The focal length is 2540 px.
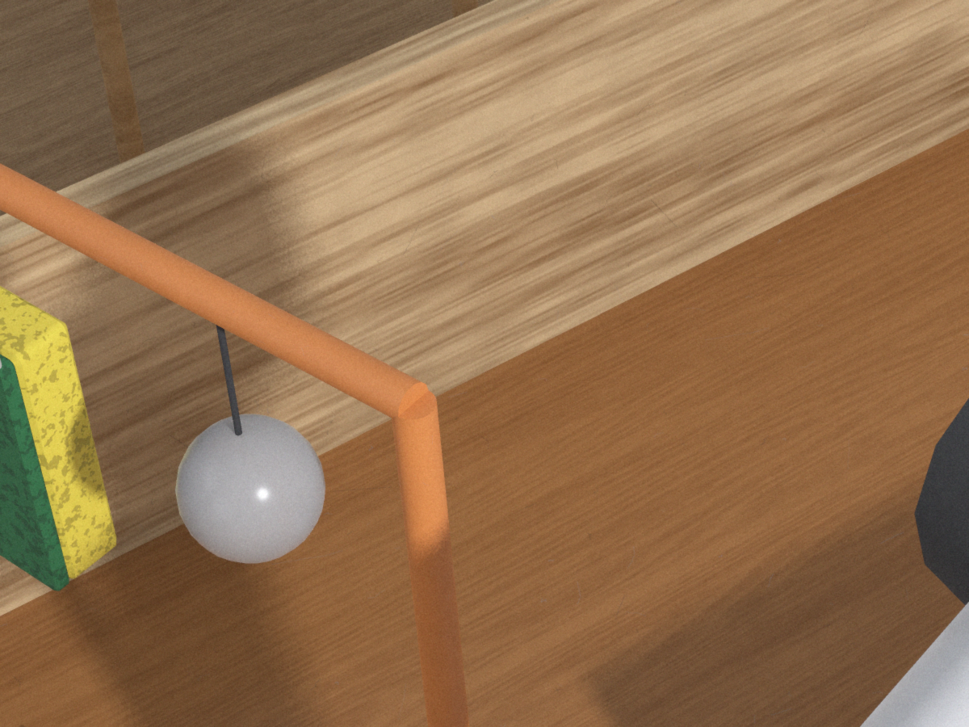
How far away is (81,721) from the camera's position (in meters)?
1.191

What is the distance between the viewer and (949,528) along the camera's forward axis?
0.492 metres

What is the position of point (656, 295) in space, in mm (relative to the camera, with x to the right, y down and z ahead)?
(94, -37, 1391)

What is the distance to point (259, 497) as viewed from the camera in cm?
70.9

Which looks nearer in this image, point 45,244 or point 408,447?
point 408,447

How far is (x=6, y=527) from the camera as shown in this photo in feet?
2.811

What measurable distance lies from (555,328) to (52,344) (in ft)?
1.936

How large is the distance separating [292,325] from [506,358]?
69.7cm

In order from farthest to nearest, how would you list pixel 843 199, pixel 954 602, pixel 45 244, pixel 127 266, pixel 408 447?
pixel 843 199
pixel 954 602
pixel 45 244
pixel 127 266
pixel 408 447

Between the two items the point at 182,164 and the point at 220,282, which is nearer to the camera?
the point at 220,282

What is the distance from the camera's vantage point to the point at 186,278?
68.1 cm

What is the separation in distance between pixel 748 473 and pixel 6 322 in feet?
1.839

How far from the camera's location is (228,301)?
673 mm

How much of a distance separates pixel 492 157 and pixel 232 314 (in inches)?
23.85

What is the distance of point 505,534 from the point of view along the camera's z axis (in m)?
1.264

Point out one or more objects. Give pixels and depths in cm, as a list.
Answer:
- ball (250, 489): 70.9 cm

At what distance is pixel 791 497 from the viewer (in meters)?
1.271

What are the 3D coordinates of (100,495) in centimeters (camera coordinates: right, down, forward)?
(-12.9, 4.4, 85.4)
